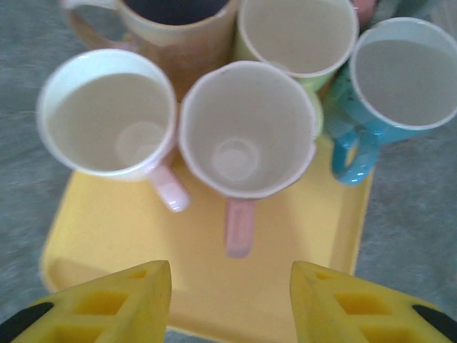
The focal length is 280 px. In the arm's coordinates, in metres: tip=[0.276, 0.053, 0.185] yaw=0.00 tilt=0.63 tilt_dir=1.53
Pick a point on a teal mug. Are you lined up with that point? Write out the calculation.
Teal mug: pixel (403, 78)
Spot straight below the gripper: (228, 250)
Error right in the image ≈ 0.123 m
Error up in the image ≈ 0.115 m
Image right, in the arm's axes = (cos(yaw), sin(yaw)) = (cos(0.00), sin(0.00)) = (1.000, 0.000)
Image up, in the arm's axes = (-sin(yaw), cos(yaw)) = (0.000, 1.000)
Move = error right × image right + error up × image up = 0.123 × (1.000, 0.000) + 0.115 × (0.000, 1.000) = (0.123, 0.115) m
New position = tip + move = (0.276, 0.053) + (0.123, 0.115) = (0.399, 0.168) m
Distance to move = √(0.123² + 0.115²) = 0.168 m
Lined up (within 0.02 m)? 0.168 ≥ 0.02, so no
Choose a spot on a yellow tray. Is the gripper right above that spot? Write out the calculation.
Yellow tray: pixel (93, 236)
Spot straight below the gripper: (228, 250)
Error right in the image ≈ -0.122 m
Error up in the image ≈ 0.003 m
Image right, in the arm's axes = (cos(yaw), sin(yaw)) = (cos(0.00), sin(0.00)) = (1.000, 0.000)
Image up, in the arm's axes = (-sin(yaw), cos(yaw)) = (0.000, 1.000)
Move = error right × image right + error up × image up = -0.122 × (1.000, 0.000) + 0.003 × (0.000, 1.000) = (-0.122, 0.003) m
New position = tip + move = (0.276, 0.053) + (-0.122, 0.003) = (0.154, 0.056) m
Distance to move = √((-0.122)² + 0.003²) = 0.122 m
Lined up (within 0.02 m)? 0.122 ≥ 0.02, so no
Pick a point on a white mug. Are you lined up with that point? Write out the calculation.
White mug: pixel (108, 122)
Spot straight below the gripper: (228, 250)
Error right in the image ≈ -0.102 m
Error up in the image ≈ 0.099 m
Image right, in the arm's axes = (cos(yaw), sin(yaw)) = (cos(0.00), sin(0.00)) = (1.000, 0.000)
Image up, in the arm's axes = (-sin(yaw), cos(yaw)) = (0.000, 1.000)
Move = error right × image right + error up × image up = -0.102 × (1.000, 0.000) + 0.099 × (0.000, 1.000) = (-0.102, 0.099) m
New position = tip + move = (0.276, 0.053) + (-0.102, 0.099) = (0.174, 0.152) m
Distance to move = √((-0.102)² + 0.099²) = 0.142 m
Lined up (within 0.02 m)? 0.142 ≥ 0.02, so no
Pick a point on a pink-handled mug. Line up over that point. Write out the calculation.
Pink-handled mug: pixel (246, 135)
Spot straight below the gripper: (228, 250)
Error right in the image ≈ 0.017 m
Error up in the image ≈ 0.090 m
Image right, in the arm's axes = (cos(yaw), sin(yaw)) = (cos(0.00), sin(0.00)) = (1.000, 0.000)
Image up, in the arm's axes = (-sin(yaw), cos(yaw)) = (0.000, 1.000)
Move = error right × image right + error up × image up = 0.017 × (1.000, 0.000) + 0.090 × (0.000, 1.000) = (0.017, 0.090) m
New position = tip + move = (0.276, 0.053) + (0.017, 0.090) = (0.293, 0.143) m
Distance to move = √(0.017² + 0.090²) = 0.092 m
Already lined up (within 0.02 m)? 0.092 ≥ 0.02, so no
